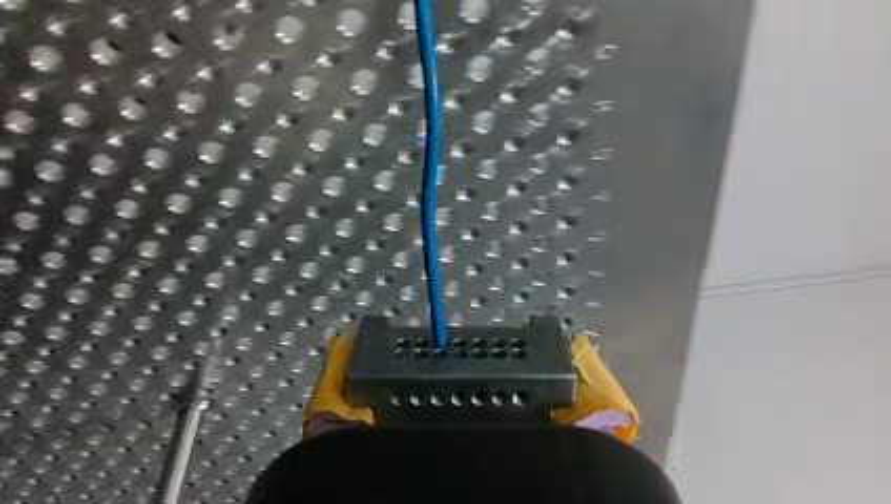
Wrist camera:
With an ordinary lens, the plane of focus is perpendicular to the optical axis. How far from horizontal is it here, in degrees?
39 degrees

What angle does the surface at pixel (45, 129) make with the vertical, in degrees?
90 degrees

